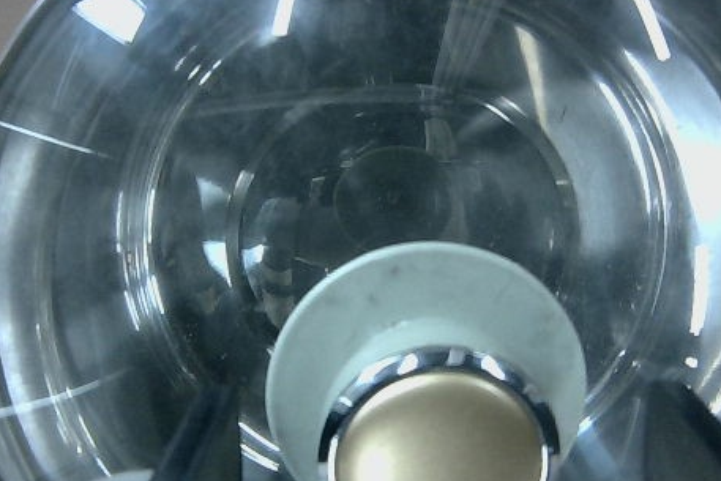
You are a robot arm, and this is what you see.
| range to the brass knob from gripper tips | 2.3 centimeters |
